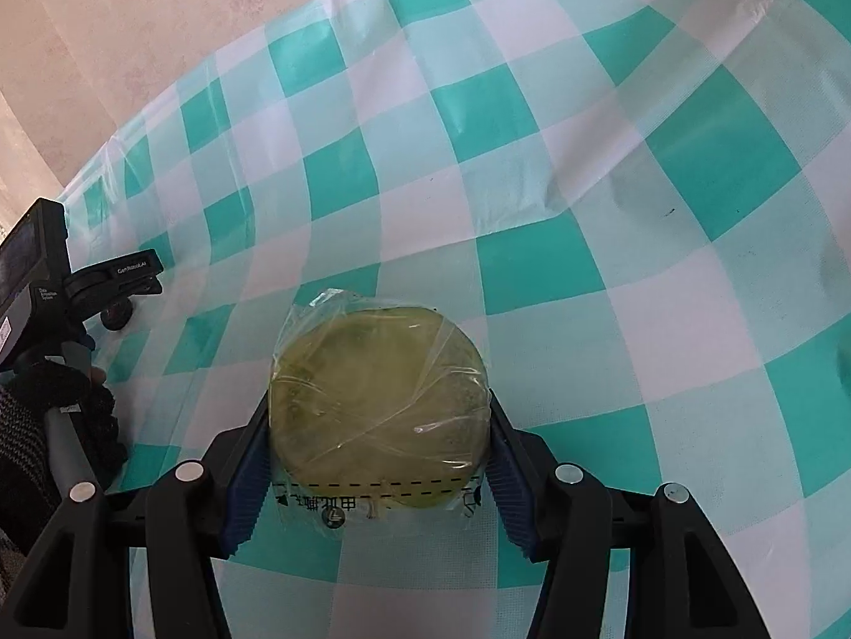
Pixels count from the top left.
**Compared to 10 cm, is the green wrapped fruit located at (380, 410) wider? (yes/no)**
No.

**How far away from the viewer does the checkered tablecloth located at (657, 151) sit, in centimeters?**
12.7 cm.

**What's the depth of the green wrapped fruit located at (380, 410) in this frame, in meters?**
0.097 m.

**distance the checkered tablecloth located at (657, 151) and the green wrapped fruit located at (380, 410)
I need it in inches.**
6.2 in.

